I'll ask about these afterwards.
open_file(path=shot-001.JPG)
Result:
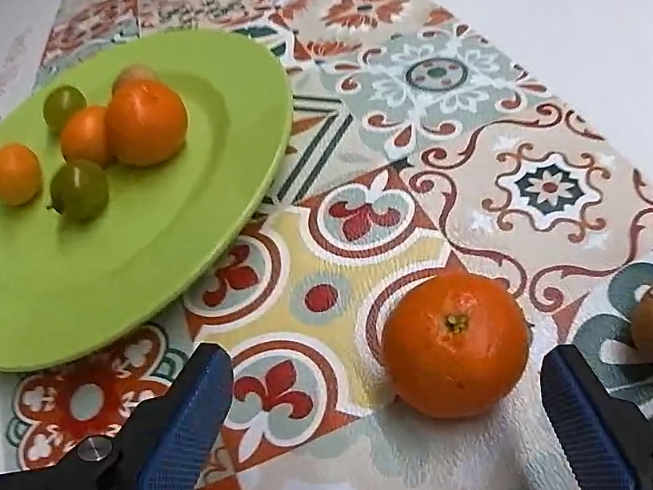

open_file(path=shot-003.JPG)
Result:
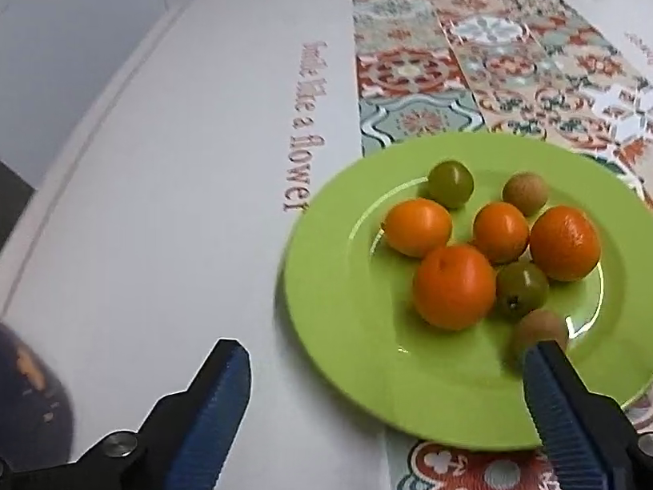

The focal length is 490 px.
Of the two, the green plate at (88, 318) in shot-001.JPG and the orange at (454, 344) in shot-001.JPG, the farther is the green plate.
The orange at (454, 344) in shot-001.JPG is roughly 42 millimetres across.
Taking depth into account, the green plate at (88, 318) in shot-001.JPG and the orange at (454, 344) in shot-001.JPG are 128 millimetres apart.
